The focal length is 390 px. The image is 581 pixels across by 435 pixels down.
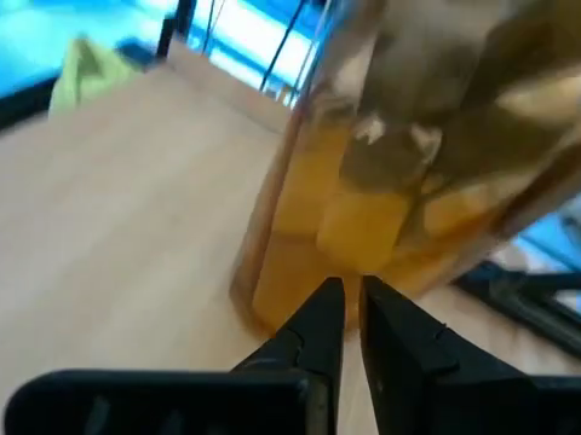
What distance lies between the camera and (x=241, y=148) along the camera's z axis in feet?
0.722

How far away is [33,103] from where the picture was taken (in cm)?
35.9

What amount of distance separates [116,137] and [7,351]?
0.338 ft

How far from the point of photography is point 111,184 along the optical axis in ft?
0.545

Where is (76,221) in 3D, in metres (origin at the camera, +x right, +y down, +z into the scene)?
(-0.079, 0.002, 0.149)

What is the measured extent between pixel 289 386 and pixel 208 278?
0.128 meters

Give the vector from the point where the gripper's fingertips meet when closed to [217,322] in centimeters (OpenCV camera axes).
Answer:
(-4.2, 1.9, 3.8)

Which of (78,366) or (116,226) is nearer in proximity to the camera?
(78,366)

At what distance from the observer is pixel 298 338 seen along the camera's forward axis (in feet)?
0.217

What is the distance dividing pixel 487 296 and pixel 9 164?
47.3cm

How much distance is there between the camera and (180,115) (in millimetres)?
215

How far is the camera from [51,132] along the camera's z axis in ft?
0.557

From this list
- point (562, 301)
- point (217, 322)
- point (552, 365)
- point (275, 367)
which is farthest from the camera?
point (562, 301)

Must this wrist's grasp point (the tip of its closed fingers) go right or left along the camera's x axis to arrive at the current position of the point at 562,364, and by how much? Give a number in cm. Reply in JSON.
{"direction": "right", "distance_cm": 31.2}

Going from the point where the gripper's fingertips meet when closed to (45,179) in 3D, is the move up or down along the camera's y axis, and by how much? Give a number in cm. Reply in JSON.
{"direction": "up", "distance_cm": 3.5}

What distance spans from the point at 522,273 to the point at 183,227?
1.358 feet

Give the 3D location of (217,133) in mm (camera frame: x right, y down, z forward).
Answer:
(-40, -46, 219)

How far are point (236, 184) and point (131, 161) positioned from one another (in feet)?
0.163

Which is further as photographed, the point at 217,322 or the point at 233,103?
the point at 233,103

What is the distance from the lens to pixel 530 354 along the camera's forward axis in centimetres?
43.9

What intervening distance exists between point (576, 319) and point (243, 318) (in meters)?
0.522

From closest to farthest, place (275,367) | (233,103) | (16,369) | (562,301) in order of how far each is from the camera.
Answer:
1. (275,367)
2. (16,369)
3. (233,103)
4. (562,301)

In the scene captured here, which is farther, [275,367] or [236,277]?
[236,277]

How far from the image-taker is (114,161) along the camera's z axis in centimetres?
17.4

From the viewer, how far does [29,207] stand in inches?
5.69

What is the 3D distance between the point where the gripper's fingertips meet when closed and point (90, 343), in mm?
82

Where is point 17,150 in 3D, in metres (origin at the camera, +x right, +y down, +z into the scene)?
(-0.107, -0.026, 0.157)
